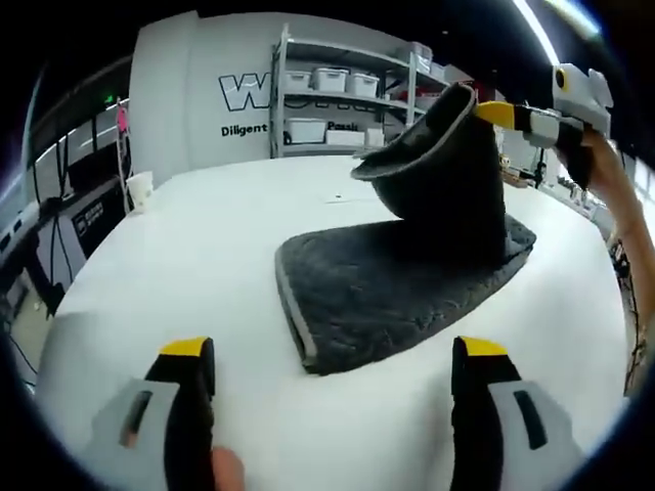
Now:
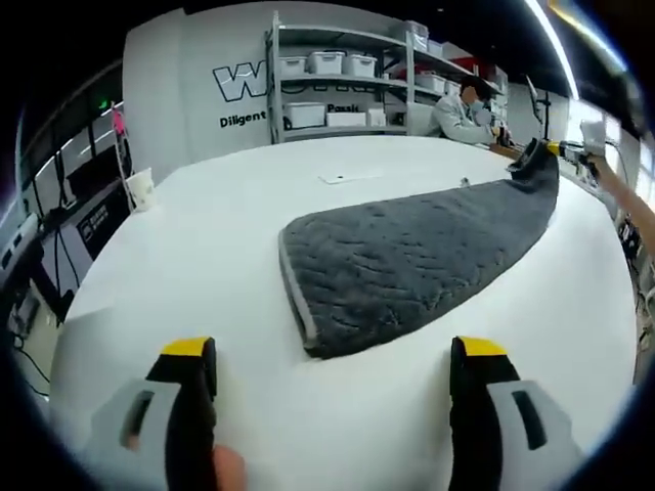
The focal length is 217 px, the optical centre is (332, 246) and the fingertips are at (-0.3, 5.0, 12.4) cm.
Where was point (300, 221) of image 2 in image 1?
[298, 240]
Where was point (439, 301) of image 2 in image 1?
[432, 321]
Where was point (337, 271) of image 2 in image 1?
[334, 292]
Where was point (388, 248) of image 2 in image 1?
[383, 270]
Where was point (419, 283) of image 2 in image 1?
[412, 305]
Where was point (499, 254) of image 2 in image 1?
[489, 277]
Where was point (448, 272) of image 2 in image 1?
[440, 295]
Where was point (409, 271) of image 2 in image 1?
[403, 293]
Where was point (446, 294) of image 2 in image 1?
[438, 315]
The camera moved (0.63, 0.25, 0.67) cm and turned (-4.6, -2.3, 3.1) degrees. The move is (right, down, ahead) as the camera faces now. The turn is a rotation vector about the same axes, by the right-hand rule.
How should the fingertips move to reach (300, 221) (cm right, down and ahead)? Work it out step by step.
Same point in image 1: (298, 240)
Lens distortion: small
Without the rotation = (298, 240) rotated by (4.6, 2.3, -3.1) degrees = (306, 224)
Disparity in x = 306 - 300 = 6 px, too small to triangulate
Depth by eye ≈ 23.2 cm
Right of the camera = (x - centre x) · depth / focal length = (300 - 332) · 23.2 / 217 = -3.4 cm
Down from the camera = (y - centre y) · depth / focal length = (221 - 246) · 23.2 / 217 = -2.7 cm
Offset = (right, down, depth) - fingertips = (-3.4, -2.7, 23.2) - (-0.3, 5.0, 12.4) = (-3.1, -7.7, 10.8) cm
Would closing now pinch that exact spot? no
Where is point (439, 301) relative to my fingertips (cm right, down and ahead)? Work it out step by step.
Same point in image 1: (432, 321)
Lens distortion: too large to triangulate
Depth by eye ≈ 13.2 cm
Right of the camera ≈ 7.3 cm
Down from the camera ≈ 3.8 cm
Offset = (right, down, depth) - fingertips = (7.3, 3.8, 13.2) - (-0.3, 5.0, 12.4) = (7.6, -1.2, 0.8) cm
Would closing now pinch that exact spot? no
